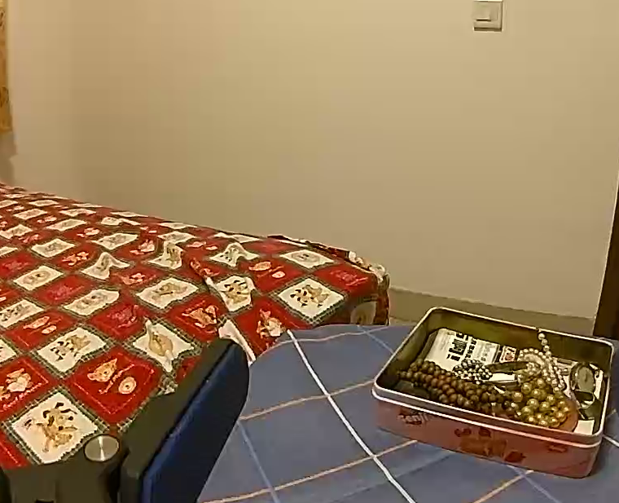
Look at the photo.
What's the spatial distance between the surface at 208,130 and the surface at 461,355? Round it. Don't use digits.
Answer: one hundred sixty-three centimetres
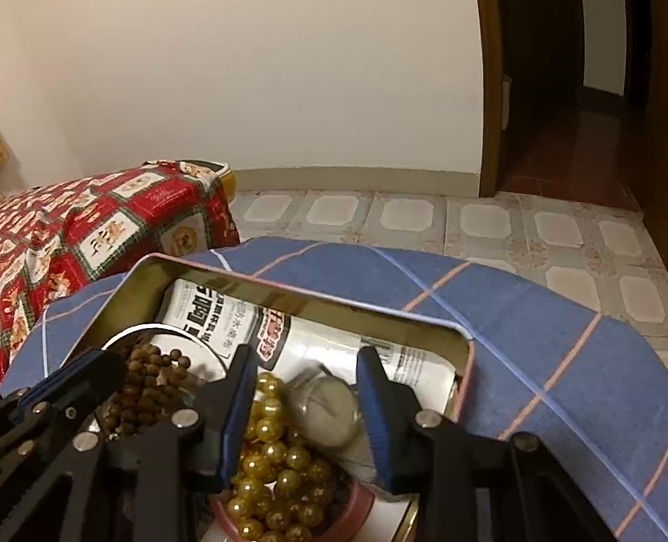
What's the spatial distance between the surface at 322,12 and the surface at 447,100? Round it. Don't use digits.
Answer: fifty-two centimetres
